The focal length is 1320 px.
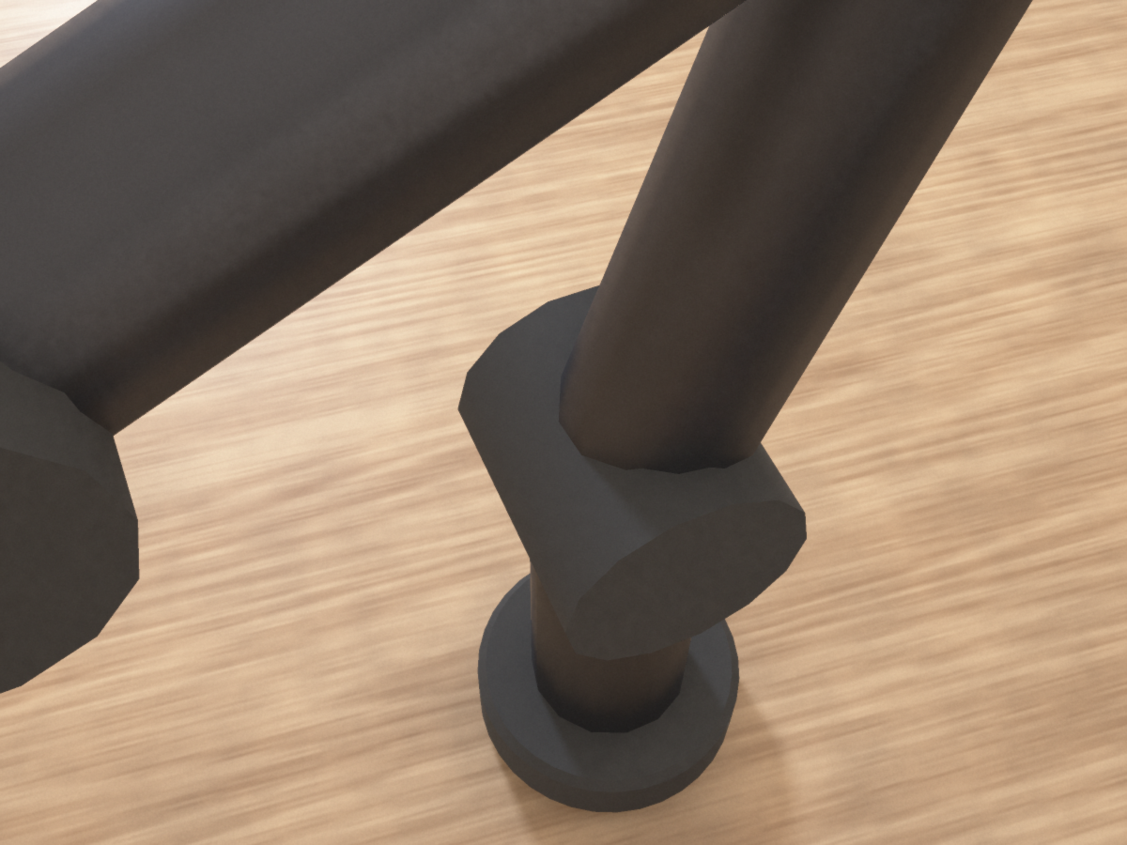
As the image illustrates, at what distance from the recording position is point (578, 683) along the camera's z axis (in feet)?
1.845

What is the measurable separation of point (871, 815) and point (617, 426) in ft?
0.950

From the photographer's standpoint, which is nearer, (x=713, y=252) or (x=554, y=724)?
(x=713, y=252)

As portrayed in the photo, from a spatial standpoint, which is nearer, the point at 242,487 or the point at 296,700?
the point at 296,700

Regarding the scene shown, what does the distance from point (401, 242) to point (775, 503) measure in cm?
43.9

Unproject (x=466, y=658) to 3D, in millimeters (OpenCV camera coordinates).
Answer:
(-48, 118, 656)

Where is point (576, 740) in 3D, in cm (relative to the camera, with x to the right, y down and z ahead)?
(0.6, 14.4, 59.6)

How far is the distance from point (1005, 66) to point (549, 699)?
58.6 centimetres

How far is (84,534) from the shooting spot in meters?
0.256

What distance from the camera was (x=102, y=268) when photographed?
241 mm

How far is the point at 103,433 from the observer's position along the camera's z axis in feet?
0.869

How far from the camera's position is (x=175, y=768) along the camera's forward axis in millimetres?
622

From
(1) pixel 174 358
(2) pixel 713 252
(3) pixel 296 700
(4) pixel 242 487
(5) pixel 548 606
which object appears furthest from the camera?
(4) pixel 242 487

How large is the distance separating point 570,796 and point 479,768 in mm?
50

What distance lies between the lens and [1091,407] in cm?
75.1

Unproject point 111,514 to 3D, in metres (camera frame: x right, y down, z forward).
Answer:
(-0.087, 0.018, 0.254)

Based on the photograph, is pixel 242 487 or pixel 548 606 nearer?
pixel 548 606

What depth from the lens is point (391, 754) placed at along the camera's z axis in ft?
2.058

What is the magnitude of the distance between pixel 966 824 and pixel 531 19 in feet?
1.612

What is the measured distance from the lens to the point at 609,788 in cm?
58.6

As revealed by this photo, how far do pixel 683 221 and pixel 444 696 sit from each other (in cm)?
34.6

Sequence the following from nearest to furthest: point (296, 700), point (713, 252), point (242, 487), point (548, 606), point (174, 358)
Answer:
1. point (174, 358)
2. point (713, 252)
3. point (548, 606)
4. point (296, 700)
5. point (242, 487)

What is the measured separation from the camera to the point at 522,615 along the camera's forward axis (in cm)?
63.2
